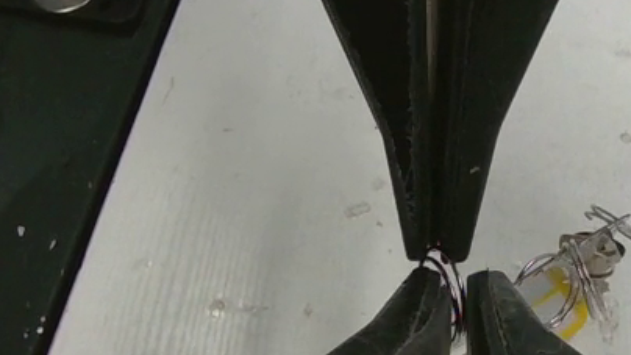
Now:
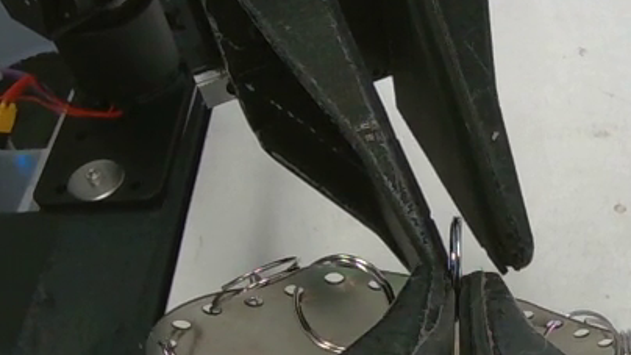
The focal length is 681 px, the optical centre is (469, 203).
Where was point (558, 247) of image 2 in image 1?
[554, 166]
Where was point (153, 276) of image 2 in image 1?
[113, 113]
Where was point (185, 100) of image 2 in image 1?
out of view
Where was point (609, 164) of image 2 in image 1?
[625, 88]
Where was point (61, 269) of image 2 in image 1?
[11, 83]
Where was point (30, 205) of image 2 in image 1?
out of view
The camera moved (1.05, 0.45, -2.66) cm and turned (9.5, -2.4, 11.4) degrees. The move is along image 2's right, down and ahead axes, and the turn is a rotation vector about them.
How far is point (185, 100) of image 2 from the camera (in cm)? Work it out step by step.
In image 1: out of view, so can't triangulate
Depth by eye ≈ 41.5 cm
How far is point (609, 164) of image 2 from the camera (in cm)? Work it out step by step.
In image 1: (625, 88)
Lens distortion: small
With the camera's turn undone = (625, 88) rotated by (-9.5, 2.4, -11.4) degrees = (638, 170)
Shift in x = 638 - 609 = 29 px
Pixels from centre = 638 - 469 = 169 px
Depth = (focal length × move right - pixels from centre × move ahead) / shift = (681 × 1.05 - 169 × (-2.66)) / 29 = (715.05 - (-449.54)) / 29 = 1164.59 / 29 = 40.2 cm
